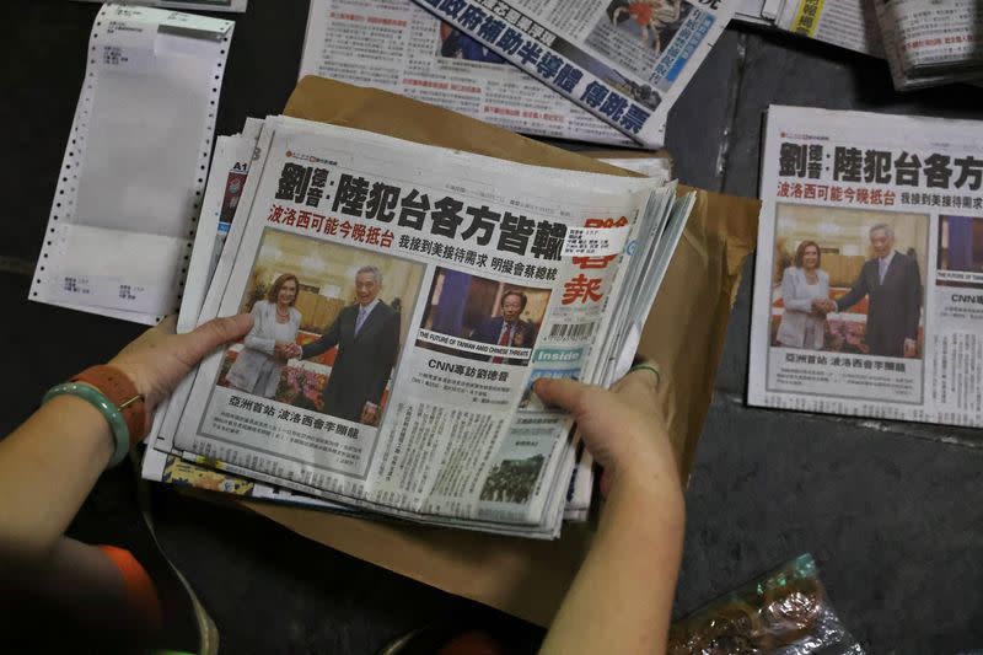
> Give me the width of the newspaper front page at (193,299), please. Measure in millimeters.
That'd be about 350 millimeters.
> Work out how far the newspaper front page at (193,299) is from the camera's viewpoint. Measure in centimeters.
About 75.5 centimeters.
